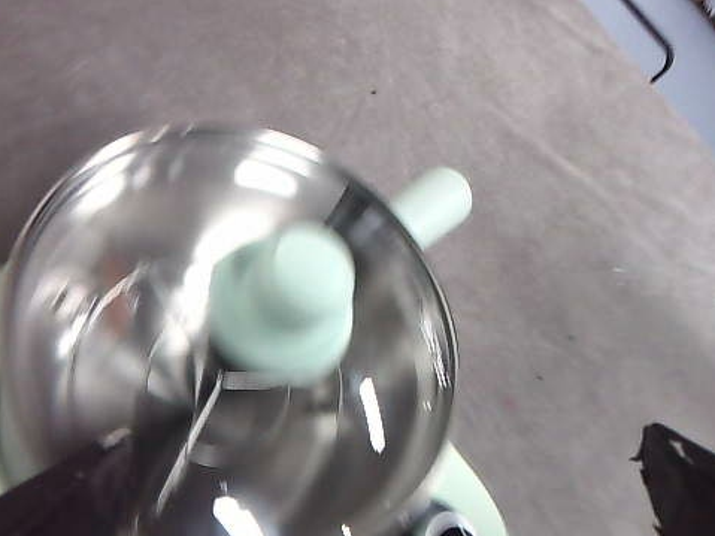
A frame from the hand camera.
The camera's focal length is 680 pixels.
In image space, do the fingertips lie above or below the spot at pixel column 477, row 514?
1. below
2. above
2.
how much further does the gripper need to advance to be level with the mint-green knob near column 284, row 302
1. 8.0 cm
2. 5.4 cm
1.
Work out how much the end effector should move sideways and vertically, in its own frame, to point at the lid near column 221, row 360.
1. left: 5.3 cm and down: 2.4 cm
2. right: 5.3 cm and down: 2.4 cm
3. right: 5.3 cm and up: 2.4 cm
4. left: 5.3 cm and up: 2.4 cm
1.
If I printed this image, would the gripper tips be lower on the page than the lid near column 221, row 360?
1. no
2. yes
2.
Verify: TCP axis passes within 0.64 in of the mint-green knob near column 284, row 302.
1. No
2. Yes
1.
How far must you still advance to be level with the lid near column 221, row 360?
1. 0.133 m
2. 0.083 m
2.
